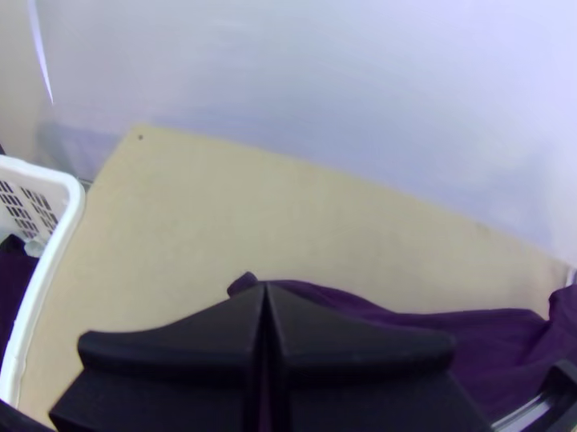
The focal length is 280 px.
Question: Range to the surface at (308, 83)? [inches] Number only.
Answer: 15.9

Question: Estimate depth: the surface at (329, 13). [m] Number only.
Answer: 0.305

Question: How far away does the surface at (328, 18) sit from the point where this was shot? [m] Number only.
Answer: 0.313

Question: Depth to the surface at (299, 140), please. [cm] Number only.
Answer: 49.5

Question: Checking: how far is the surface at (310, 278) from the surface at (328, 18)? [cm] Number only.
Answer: 34.3

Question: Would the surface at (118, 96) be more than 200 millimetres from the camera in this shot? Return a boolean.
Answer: True

